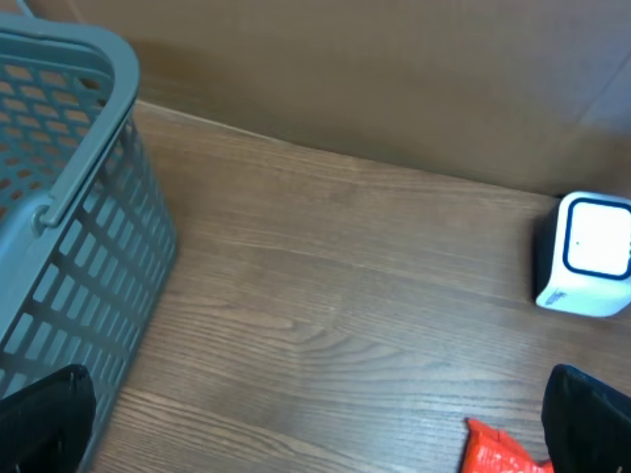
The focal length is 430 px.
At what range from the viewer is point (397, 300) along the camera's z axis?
0.526 meters

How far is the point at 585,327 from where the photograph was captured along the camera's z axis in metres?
0.507

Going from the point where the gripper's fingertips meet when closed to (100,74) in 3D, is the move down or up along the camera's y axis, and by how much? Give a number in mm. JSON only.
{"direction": "up", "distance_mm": 168}

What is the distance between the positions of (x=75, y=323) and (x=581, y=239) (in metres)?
0.512

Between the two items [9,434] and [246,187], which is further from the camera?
[246,187]

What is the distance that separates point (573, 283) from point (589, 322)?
0.273ft

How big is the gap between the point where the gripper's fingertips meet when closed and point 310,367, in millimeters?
414

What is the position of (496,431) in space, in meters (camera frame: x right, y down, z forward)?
(0.192, 0.207, 0.451)

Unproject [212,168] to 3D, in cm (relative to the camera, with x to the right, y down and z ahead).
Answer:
(-15.0, -9.9, 62.1)

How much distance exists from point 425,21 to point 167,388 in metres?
0.483

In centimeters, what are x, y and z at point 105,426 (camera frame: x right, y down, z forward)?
(-23.2, 21.0, 46.7)

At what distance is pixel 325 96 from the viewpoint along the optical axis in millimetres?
561

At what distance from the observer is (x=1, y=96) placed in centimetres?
44.0

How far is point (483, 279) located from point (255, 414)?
31.9cm

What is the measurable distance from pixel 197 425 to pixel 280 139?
40.8 cm

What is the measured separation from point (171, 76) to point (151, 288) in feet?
1.053

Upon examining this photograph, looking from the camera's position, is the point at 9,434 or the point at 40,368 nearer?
the point at 9,434

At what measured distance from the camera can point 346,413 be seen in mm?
470

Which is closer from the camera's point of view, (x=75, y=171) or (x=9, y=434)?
(x=9, y=434)

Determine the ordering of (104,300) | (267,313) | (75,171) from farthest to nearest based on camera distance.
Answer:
(267,313), (104,300), (75,171)

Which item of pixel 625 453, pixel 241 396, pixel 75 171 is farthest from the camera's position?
pixel 241 396

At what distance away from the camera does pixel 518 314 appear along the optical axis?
51.6cm

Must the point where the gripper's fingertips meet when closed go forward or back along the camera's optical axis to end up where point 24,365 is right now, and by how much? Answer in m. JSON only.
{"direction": "forward", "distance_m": 0.197}

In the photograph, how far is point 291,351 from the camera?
50.1 cm

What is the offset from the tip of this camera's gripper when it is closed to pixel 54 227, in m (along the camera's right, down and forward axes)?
(-0.169, -0.040, 0.181)

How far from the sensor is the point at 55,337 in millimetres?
323

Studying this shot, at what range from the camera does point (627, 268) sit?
0.462 meters
